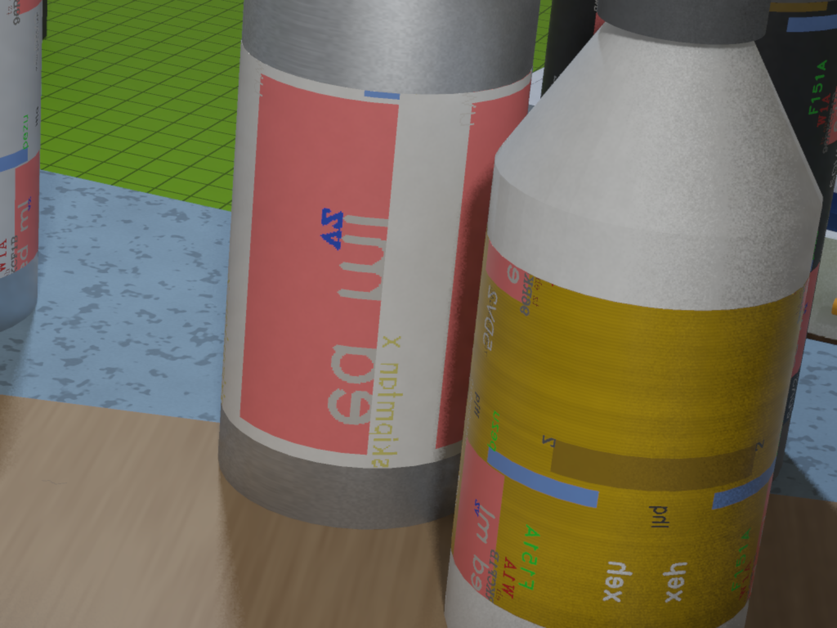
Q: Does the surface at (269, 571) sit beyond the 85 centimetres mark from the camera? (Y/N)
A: N
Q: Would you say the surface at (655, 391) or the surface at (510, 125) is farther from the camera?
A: the surface at (510, 125)
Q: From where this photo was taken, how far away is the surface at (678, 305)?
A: 33.2 centimetres
